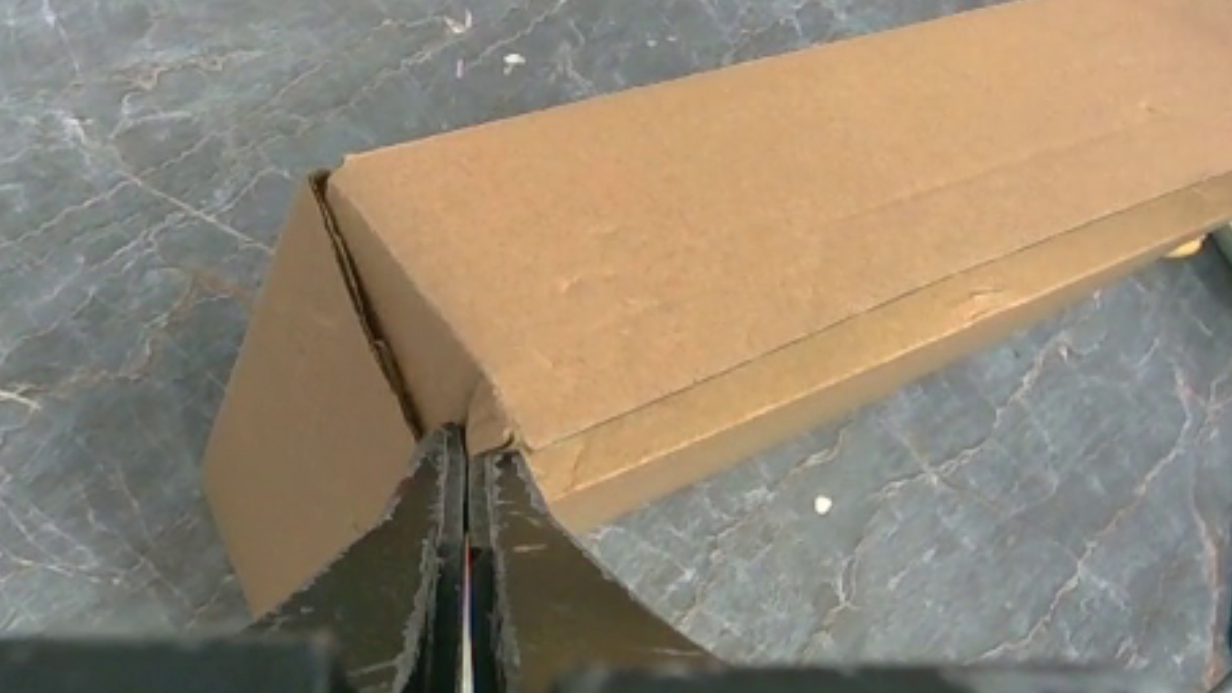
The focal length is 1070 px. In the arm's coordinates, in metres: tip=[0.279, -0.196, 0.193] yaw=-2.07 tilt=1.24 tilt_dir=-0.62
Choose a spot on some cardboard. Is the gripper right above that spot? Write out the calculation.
Cardboard: at (637, 285)
Going straight down, the gripper lands at: (256, 582)
Offset right in the picture ≈ 0.024 m
Offset up in the picture ≈ 0.025 m
Picture right, in the arm's axes = (cos(yaw), sin(yaw)) = (cos(-2.07), sin(-2.07)) = (-0.479, -0.878)
Picture up, in the arm's axes = (-sin(yaw), cos(yaw)) = (0.878, -0.479)
Move = offset right × picture right + offset up × picture up = 0.024 × (-0.479, -0.878) + 0.025 × (0.878, -0.479) = (0.010, -0.033) m
Goal = tip + move = (0.279, -0.196) + (0.010, -0.033) = (0.289, -0.229) m
Length of the move = √(0.010² + (-0.033)²) = 0.034 m
Lined up (within 0.02 m)? 0.034 ≥ 0.02, so no
